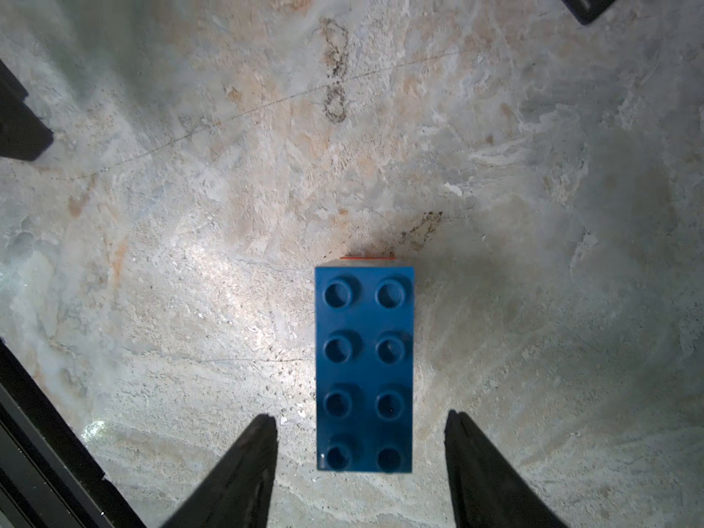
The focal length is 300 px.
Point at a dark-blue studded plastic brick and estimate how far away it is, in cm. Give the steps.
Pixel: (363, 298)
Endpoints: (316, 369), (412, 369)
Span in pixels = 412 - 316 = 96 px
True span ≈ 3.3 cm
Distance = focal length · true span / span in pixels = 300 · 3.3 / 96 = 10.3 cm
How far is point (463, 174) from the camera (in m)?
0.17
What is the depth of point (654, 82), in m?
0.16
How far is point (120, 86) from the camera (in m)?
0.17
